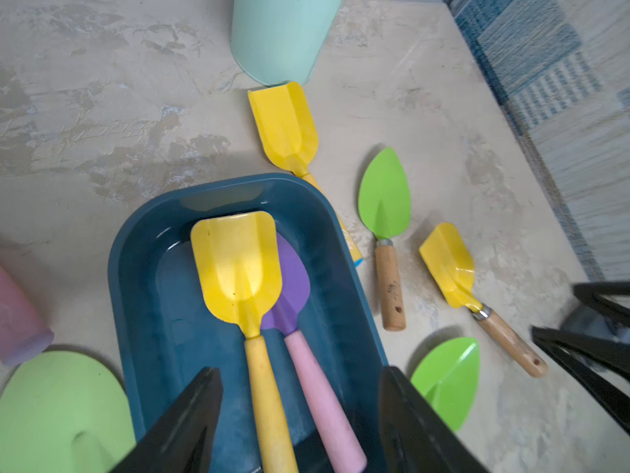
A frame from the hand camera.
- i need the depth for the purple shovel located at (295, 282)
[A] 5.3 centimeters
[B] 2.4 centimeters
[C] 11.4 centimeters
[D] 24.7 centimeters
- [D]
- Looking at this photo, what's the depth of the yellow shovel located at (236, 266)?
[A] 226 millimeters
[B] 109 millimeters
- [A]
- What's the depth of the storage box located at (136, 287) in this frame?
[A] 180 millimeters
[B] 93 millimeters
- [A]
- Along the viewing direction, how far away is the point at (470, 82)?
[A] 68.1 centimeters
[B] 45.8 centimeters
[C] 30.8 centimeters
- [B]
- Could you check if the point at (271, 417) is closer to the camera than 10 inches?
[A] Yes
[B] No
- [A]
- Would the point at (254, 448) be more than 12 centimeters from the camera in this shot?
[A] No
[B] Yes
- [B]
